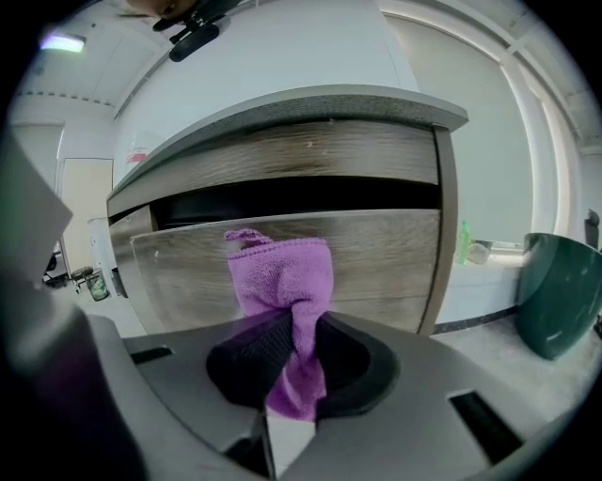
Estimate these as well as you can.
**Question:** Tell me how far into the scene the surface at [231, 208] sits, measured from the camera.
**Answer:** Approximately 12.8cm.

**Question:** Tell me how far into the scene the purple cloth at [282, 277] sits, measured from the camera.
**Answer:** Approximately 10.2cm.

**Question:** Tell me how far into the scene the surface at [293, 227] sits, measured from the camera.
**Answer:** Approximately 10.4cm.

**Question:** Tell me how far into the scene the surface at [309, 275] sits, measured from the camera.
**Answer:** Approximately 10.0cm.

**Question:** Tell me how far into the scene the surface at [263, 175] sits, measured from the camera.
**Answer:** Approximately 11.2cm.

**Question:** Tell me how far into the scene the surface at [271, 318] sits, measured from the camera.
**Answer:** Approximately 8.8cm.

